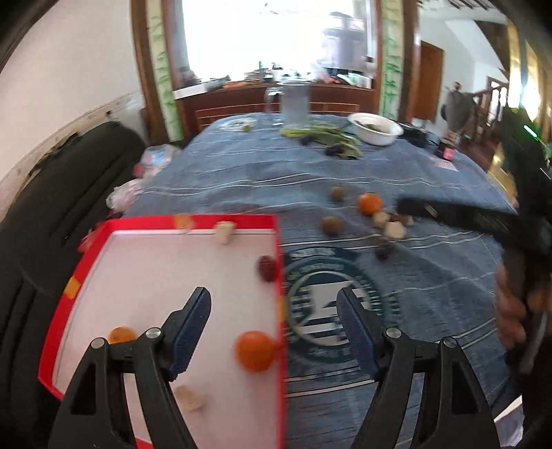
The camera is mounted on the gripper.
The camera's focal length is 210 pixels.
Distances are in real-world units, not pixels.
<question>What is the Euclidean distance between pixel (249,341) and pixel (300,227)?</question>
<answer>169 mm</answer>
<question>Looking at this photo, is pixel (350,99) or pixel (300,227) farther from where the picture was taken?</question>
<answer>pixel (350,99)</answer>
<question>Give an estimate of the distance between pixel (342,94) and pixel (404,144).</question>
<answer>718 mm</answer>
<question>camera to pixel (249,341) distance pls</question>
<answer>141 mm</answer>
